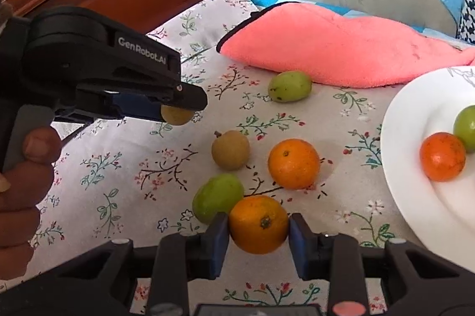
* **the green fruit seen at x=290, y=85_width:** 3.6 centimetres.
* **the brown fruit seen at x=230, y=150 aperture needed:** 2.8 centimetres.
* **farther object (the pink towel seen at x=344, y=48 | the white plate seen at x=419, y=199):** The pink towel.
